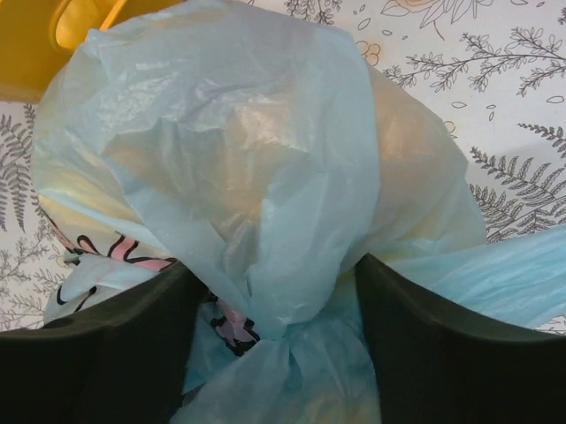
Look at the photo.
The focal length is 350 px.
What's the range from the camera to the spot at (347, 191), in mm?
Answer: Around 114mm
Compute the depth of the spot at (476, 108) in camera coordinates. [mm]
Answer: Around 205mm
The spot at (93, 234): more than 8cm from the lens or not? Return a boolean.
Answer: True
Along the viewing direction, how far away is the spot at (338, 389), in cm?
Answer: Around 12.4cm
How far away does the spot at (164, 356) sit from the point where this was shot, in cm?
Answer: Around 9.5cm
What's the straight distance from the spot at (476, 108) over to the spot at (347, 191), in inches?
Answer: Around 5.6in
